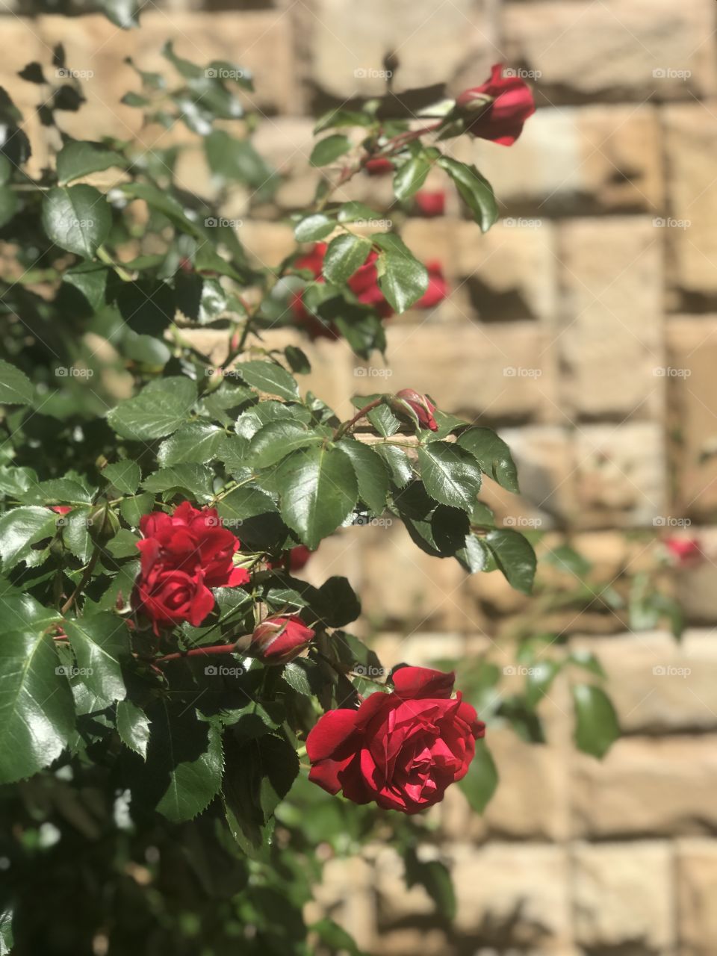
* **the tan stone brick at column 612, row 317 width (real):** 9.5 centimeters
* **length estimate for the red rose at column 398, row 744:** 8.2 centimeters
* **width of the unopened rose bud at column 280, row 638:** 2.1 centimeters
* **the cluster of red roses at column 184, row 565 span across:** 5.7 centimeters
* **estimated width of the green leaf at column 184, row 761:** 3.5 centimeters
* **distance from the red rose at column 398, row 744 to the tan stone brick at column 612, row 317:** 85.1 centimeters
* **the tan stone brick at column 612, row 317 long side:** 18.8 centimeters
